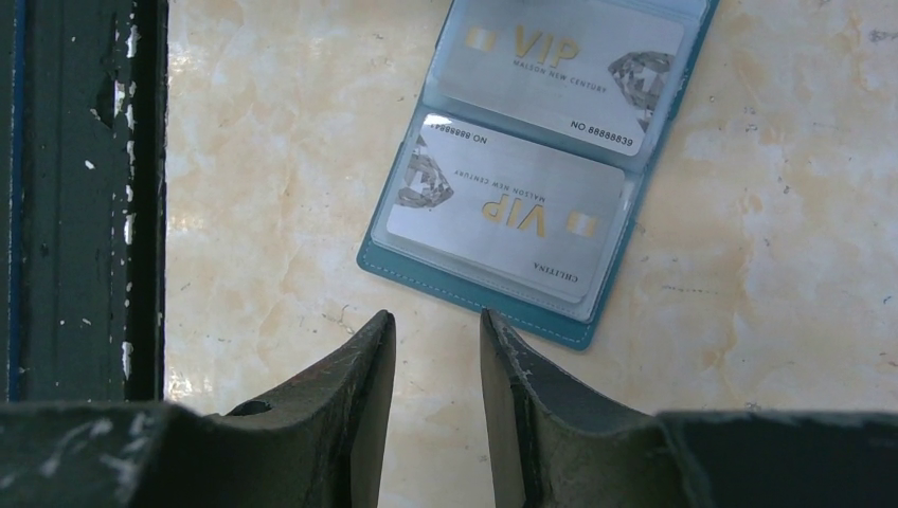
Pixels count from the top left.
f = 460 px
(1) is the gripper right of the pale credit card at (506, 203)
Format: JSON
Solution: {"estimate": false}
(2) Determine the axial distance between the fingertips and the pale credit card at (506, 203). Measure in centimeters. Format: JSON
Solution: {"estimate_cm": 5.6}
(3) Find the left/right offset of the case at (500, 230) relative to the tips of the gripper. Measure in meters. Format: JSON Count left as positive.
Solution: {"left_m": -0.025}
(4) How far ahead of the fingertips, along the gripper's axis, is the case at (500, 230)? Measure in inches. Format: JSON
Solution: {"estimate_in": 1.9}
